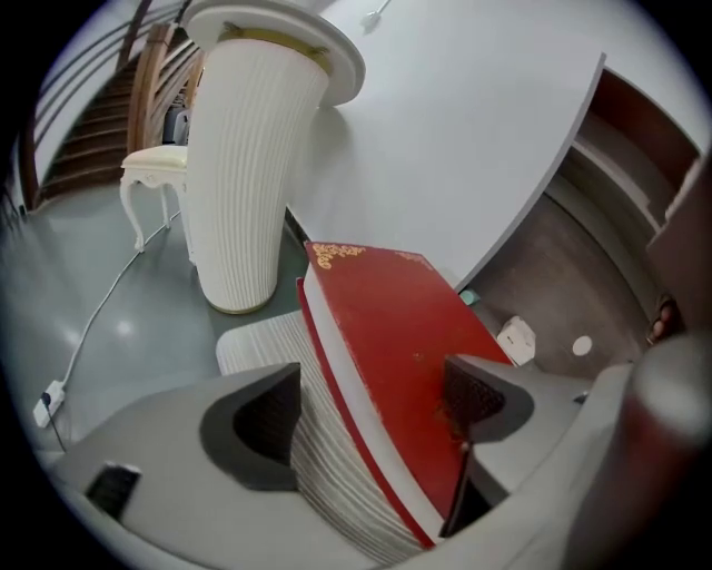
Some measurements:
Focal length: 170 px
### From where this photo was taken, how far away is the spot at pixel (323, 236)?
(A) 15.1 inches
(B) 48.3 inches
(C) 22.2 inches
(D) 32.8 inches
(D)

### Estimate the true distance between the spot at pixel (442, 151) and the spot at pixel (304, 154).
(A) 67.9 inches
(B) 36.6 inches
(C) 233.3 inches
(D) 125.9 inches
(B)

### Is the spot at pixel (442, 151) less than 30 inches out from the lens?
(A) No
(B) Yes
(B)

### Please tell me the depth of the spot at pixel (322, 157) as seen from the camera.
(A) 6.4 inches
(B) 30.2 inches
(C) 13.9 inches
(B)

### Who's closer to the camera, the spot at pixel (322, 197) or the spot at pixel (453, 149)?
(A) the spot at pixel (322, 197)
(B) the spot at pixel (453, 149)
(B)

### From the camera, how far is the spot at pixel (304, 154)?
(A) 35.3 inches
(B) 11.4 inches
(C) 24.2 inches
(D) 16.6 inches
(A)

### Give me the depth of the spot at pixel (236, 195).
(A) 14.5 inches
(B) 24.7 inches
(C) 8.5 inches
(A)

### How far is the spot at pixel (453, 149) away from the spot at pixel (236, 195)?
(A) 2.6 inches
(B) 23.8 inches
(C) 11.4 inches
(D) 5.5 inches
(B)

